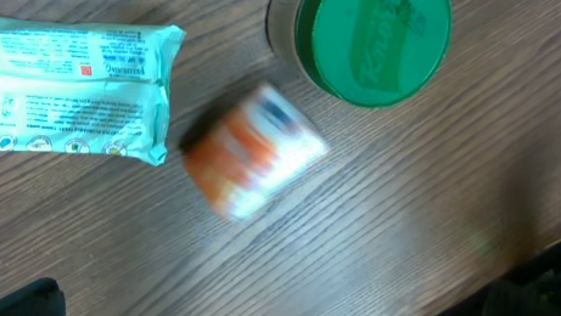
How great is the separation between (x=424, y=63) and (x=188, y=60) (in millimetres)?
133

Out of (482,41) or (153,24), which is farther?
(482,41)

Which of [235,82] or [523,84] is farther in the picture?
[523,84]

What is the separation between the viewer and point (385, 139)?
0.958 feet

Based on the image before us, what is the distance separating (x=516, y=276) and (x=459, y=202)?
0.113m

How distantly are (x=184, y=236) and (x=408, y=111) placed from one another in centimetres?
18.5

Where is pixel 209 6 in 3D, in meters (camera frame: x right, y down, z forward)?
(-0.041, -0.088, 0.228)

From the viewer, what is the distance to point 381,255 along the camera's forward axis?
335 millimetres

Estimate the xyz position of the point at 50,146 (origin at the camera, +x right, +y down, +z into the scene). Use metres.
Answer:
(-0.126, -0.006, 0.211)

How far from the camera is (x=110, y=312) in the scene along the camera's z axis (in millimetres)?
290

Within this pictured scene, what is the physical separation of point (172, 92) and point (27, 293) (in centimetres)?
17.6

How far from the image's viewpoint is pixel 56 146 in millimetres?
211

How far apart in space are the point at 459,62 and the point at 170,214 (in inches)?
9.02

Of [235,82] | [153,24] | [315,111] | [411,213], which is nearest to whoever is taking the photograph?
[153,24]

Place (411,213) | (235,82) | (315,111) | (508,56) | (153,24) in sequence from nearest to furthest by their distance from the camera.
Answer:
(153,24)
(235,82)
(315,111)
(508,56)
(411,213)

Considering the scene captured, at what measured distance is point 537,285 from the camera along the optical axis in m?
0.359

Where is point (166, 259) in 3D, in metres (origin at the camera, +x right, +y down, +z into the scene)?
(-0.084, 0.074, 0.284)

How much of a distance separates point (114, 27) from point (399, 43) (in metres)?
0.142

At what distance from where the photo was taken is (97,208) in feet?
0.842

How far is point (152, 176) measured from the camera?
25.8cm

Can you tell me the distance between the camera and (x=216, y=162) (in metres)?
0.226

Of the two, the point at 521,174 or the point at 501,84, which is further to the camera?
the point at 521,174

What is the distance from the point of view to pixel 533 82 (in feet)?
1.003
